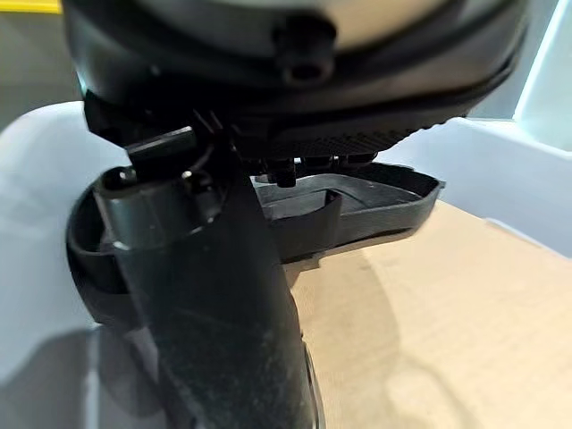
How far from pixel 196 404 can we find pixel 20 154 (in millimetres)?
193

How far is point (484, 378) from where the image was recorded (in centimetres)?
10.9

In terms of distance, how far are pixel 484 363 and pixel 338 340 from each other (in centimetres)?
6.2

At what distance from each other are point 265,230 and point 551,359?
14.6cm

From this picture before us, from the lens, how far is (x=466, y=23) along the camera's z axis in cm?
4.4

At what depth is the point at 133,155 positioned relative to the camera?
5.5 centimetres

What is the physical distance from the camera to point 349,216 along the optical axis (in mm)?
172

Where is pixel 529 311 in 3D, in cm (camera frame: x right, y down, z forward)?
(12.4, 4.6, 13.6)

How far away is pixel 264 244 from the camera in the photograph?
6.0cm

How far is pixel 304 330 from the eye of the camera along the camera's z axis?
12.3 cm

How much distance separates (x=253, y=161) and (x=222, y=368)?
55 millimetres

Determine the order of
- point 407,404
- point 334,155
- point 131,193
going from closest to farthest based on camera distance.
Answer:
point 131,193 < point 334,155 < point 407,404

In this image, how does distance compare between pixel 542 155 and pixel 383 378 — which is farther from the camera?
pixel 542 155

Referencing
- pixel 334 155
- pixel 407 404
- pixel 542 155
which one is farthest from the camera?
pixel 542 155

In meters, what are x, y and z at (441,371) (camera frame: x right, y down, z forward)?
(0.064, 0.062, 0.111)

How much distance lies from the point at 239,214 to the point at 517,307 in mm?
160

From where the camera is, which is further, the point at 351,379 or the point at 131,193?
the point at 351,379

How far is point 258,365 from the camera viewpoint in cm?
6.1

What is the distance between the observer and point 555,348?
4.76 inches

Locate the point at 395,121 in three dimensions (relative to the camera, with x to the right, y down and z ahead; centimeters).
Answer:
(2.5, -2.2, 6.1)

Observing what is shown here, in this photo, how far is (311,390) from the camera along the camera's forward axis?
0.096m

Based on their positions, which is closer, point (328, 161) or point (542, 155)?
point (328, 161)
